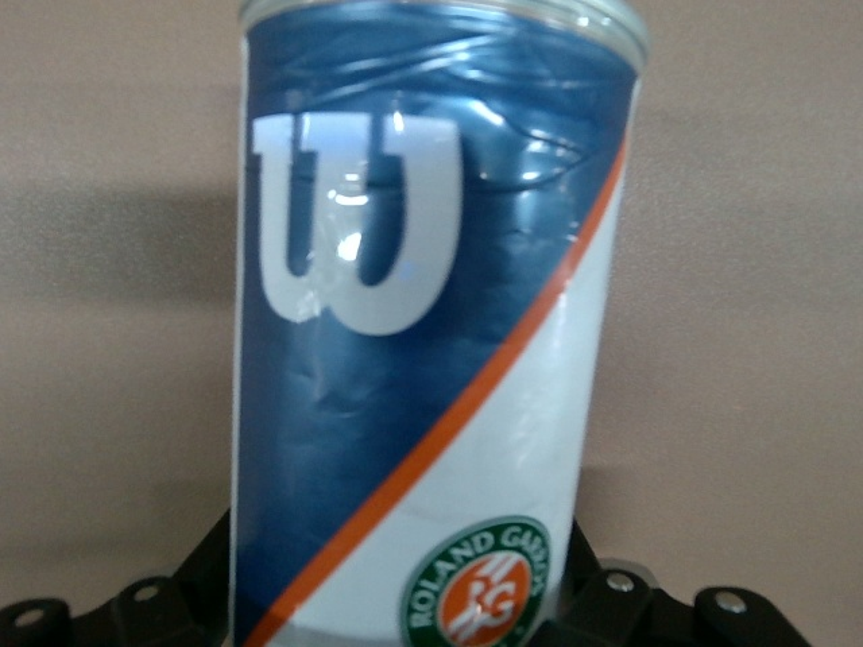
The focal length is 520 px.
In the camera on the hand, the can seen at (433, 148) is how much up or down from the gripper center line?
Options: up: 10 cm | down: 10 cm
up: 10 cm
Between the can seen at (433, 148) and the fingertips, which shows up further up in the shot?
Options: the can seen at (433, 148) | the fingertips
the can seen at (433, 148)
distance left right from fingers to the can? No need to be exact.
right: 1 cm
